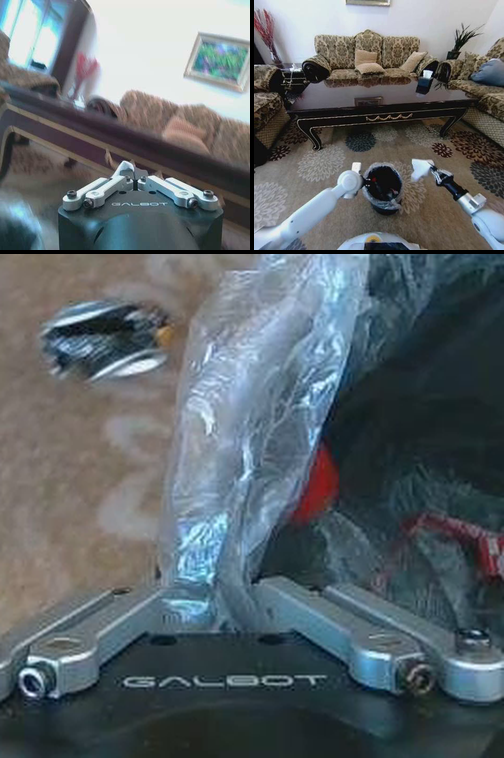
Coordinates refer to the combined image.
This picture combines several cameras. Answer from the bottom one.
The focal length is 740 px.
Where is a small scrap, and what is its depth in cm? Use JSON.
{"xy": [105, 339], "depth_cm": 43.5}
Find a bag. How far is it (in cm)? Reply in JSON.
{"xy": [310, 314], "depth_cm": 16.7}
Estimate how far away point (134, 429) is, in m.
0.475
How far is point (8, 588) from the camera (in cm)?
42.6
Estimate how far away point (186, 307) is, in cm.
51.6
